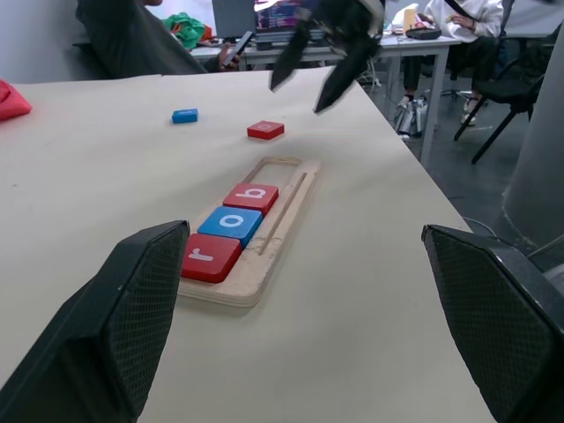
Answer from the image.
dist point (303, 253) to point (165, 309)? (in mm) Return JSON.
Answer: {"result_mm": 132}
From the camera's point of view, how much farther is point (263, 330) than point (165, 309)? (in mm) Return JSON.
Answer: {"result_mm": 77}
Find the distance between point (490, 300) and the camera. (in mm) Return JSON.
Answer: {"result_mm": 71}
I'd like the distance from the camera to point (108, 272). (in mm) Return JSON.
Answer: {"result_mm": 68}
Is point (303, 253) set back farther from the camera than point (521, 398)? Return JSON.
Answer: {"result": true}
